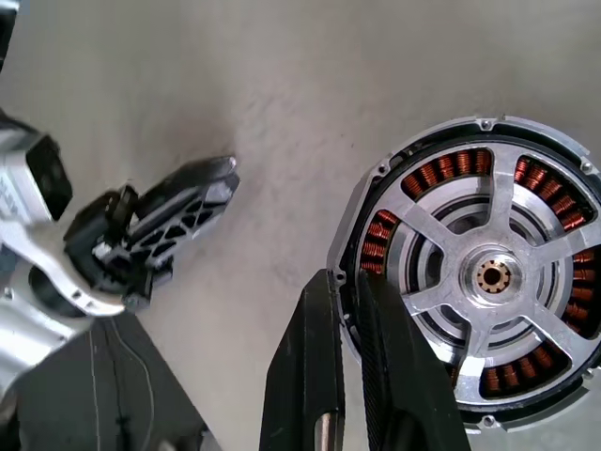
[request] For this image, determine the depth of the motor housing at pixel (484, 281). Reply in plain English.
[reply] About 9.4 cm.
[request] Which is the far one, the surface at (505, 386) or the surface at (47, 290)? Reply in plain English.
[reply] The surface at (47, 290) is the farther one.
[request] Between the surface at (377, 434) and the surface at (118, 117), what's closest to the camera? Reply in plain English.
[reply] The closer one is the surface at (377, 434).
[request] If you measured straight from the motor housing at pixel (484, 281) to the surface at (505, 386) with a ruler, what would you get? Reply in plain English.
[reply] Estimated: 3.0 cm.
[request] depth check: the surface at (213, 318) vs the surface at (359, 46), which is farther
Reply in plain English.
[reply] The surface at (213, 318) lies farther out.
[request] how far away is the surface at (377, 434) from the surface at (47, 290)
Reply in plain English.
[reply] Just about 18.1 cm.
[request] Where along the depth axis is the surface at (459, 163), counting from the camera? Reply in plain English.
[reply] Looks like 9.9 cm.
